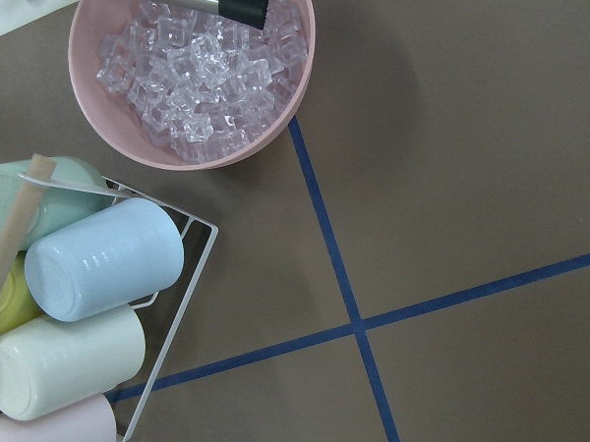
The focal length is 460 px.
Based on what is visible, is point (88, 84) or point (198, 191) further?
point (198, 191)

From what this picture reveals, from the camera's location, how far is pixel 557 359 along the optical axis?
0.376 meters

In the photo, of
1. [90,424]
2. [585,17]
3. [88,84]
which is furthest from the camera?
[585,17]

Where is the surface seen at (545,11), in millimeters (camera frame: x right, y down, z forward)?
(217, -182, 395)

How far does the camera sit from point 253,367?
0.419 meters

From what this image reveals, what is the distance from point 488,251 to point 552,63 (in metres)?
0.171

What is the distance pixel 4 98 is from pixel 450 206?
0.461m

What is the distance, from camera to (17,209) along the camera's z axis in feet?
0.937

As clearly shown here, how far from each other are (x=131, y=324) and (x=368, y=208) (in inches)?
8.59

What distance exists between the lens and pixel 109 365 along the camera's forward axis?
321 mm

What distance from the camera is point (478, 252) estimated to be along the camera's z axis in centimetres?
39.2

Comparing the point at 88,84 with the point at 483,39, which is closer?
the point at 88,84

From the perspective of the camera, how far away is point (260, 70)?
0.373 m

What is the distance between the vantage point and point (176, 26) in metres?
0.384

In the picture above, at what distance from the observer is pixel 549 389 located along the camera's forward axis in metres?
0.376

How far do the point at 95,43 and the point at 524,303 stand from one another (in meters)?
0.414

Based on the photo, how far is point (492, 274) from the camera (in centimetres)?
38.9

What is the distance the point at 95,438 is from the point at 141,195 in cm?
21.1

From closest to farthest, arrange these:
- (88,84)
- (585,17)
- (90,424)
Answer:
1. (90,424)
2. (88,84)
3. (585,17)

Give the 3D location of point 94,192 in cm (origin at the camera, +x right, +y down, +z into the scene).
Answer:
(-13.8, -2.0, 31.8)

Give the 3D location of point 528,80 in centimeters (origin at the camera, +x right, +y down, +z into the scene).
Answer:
(20.2, -12.2, 39.3)

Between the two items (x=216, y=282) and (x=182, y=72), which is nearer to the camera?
(x=182, y=72)

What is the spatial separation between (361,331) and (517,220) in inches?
6.50
